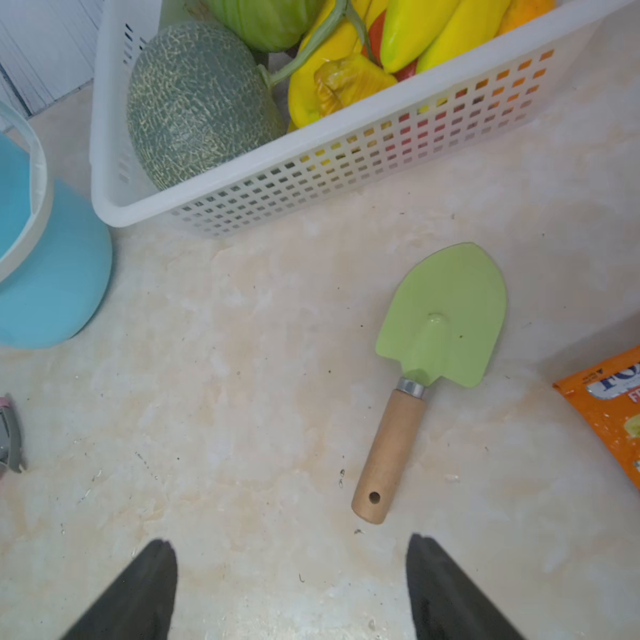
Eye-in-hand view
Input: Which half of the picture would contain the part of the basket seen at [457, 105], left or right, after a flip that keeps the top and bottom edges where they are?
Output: Left
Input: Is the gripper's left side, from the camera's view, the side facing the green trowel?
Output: No
